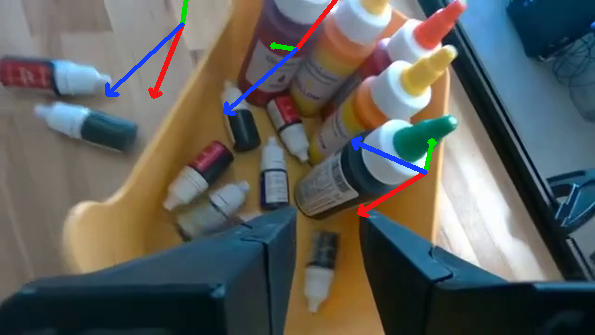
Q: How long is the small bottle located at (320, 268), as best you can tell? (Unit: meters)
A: Measured along its longest side, the small bottle located at (320, 268) is about 0.049 meters.
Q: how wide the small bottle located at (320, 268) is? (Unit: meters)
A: The real-world width of the small bottle located at (320, 268) is close to 0.018 meters.
